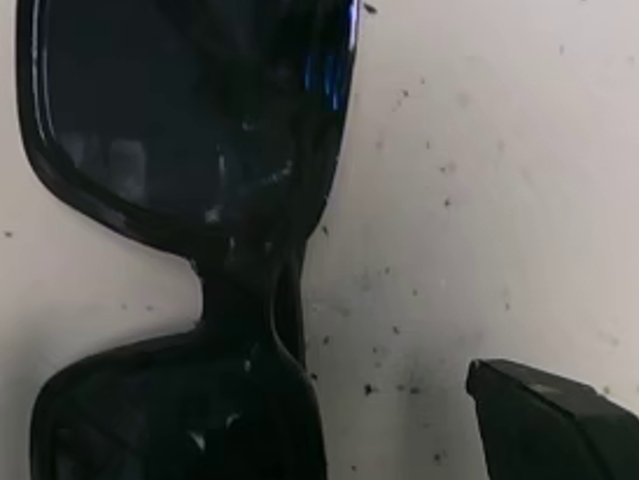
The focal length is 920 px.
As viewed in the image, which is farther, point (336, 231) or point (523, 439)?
point (336, 231)

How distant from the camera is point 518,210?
16.9 centimetres

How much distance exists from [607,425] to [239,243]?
6.0 centimetres

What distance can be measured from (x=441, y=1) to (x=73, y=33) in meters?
0.06

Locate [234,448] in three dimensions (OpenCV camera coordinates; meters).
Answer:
(-0.014, 0.034, 0.148)

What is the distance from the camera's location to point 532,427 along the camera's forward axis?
0.11 m

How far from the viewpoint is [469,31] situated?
0.16 m

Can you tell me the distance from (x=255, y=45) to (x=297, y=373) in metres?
0.05

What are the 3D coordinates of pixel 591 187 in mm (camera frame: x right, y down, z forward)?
(46, -9, 171)

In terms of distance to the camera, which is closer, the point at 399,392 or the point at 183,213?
the point at 183,213

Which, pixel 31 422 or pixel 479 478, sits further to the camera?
pixel 479 478

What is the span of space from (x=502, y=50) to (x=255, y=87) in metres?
0.05

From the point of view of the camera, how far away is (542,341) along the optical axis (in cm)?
17.6

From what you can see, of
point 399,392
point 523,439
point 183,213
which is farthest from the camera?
point 399,392

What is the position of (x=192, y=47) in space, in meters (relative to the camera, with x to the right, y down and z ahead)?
(-0.019, -0.029, 0.137)

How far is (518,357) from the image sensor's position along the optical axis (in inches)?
6.90

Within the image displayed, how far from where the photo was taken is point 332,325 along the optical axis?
0.17 meters

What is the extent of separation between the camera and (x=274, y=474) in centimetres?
14.9

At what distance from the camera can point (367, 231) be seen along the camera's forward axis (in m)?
0.16

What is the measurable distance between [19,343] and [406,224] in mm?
70

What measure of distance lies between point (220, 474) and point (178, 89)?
0.06 meters

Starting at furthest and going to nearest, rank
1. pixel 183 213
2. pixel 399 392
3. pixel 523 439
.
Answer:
pixel 399 392, pixel 183 213, pixel 523 439

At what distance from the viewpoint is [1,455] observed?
0.516ft
